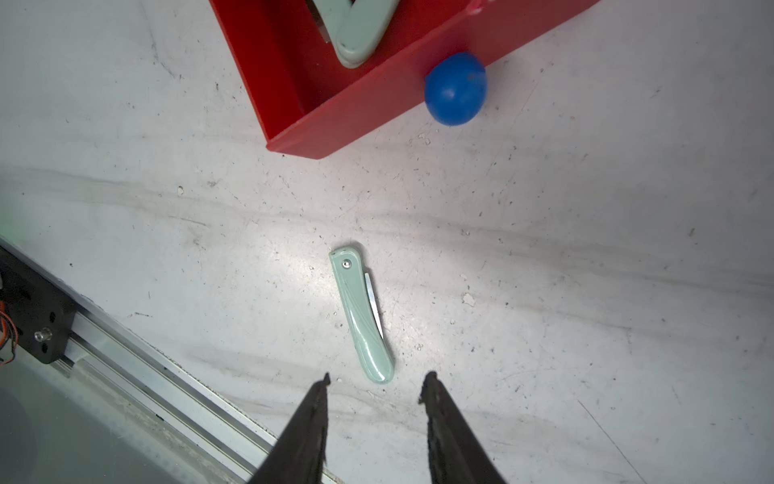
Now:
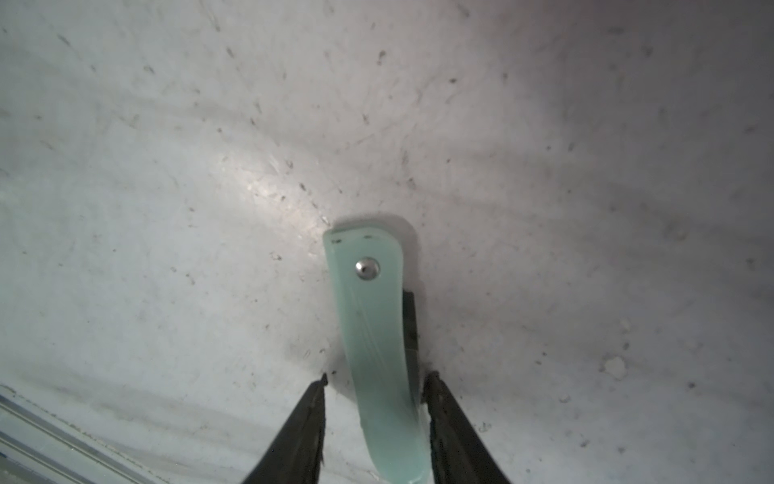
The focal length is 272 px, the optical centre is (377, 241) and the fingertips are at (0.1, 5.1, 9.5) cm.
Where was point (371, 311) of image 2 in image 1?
[351, 283]
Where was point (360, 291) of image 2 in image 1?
[345, 274]
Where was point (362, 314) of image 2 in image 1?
[347, 284]
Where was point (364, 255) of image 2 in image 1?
[344, 258]
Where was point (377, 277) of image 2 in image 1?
[351, 267]
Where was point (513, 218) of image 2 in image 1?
[402, 236]
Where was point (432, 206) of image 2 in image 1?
[370, 236]
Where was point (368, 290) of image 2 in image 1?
[348, 273]
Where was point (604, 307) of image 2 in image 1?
[452, 269]
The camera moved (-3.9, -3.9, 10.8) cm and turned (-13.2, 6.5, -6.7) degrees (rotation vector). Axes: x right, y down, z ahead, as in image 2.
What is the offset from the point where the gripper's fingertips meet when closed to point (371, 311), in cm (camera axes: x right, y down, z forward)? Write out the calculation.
In image 1: (351, 283)
Lens distortion: small
With the camera's turn undone = (351, 283) rotated by (13.2, -6.5, 6.7) degrees = (319, 215)
Disparity in y = 215 - 311 = -96 px
Pixels from centre = 215 - 241 = -26 px
Depth = (focal length * move down - pixels from centre * move ahead) / disparity = (272 * (-3.9) - (-26) * 10.8) / (-96) = (-1060.8 - (-280.8)) / (-96) = -780 / (-96) = 8.1 cm
Right of the camera ≈ -0.2 cm
Down from the camera ≈ 1.9 cm
From the fingertips = (right, down, depth) - fingertips = (-0.2, 1.9, 8.1) - (0.1, 5.1, 9.5) = (-0.3, -3.2, -1.4) cm
Between the fingers? no
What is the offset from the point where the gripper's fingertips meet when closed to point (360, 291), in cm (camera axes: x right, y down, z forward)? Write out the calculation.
In image 1: (345, 274)
Lens distortion: small
With the camera's turn undone = (345, 274) rotated by (13.2, -6.5, 6.7) degrees = (313, 205)
Disparity in y = 205 - 291 = -86 px
Pixels from centre = 205 - 241 = -36 px
Depth = (focal length * move down - pixels from centre * move ahead) / disparity = (272 * (-3.9) - (-36) * 10.8) / (-86) = (-1060.8 - (-388.8)) / (-86) = -672 / (-86) = 7.8 cm
Right of the camera = (x - centre x) * depth / focal length = (360 - 377) * 7.8 / 272 = -0.5 cm
Down from the camera = (y - centre y) * depth / focal length = (291 - 241) * 7.8 / 272 = 1.4 cm
From the fingertips = (right, down, depth) - fingertips = (-0.5, 1.4, 7.8) - (0.1, 5.1, 9.5) = (-0.6, -3.7, -1.7) cm
Between the fingers? no
